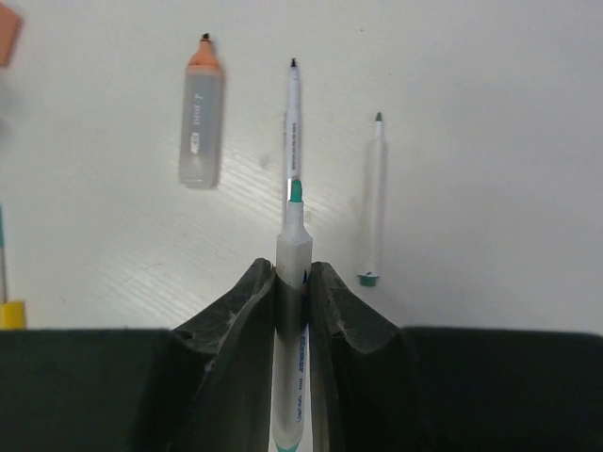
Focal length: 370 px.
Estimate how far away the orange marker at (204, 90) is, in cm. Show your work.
Physical span ~ 10.4 cm
Endpoints: (198, 188), (208, 34)
Apparent span = sqrt((208 - 198)**2 + (188 - 34)**2) = 154 px
Distance from the camera = focal length * physical span / apparent span = 370 * 10.4 / 154 = 25.0 cm
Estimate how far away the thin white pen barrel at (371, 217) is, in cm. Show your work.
Physical span ~ 9.9 cm
Endpoints: (368, 276), (378, 123)
Apparent span = sqrt((378 - 368)**2 + (276 - 123)**2) = 153 px
Distance from the camera = focal length * physical span / apparent span = 370 * 9.9 / 153 = 23.9 cm
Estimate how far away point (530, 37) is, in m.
0.239
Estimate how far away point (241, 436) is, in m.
0.069
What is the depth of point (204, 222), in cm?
24.8
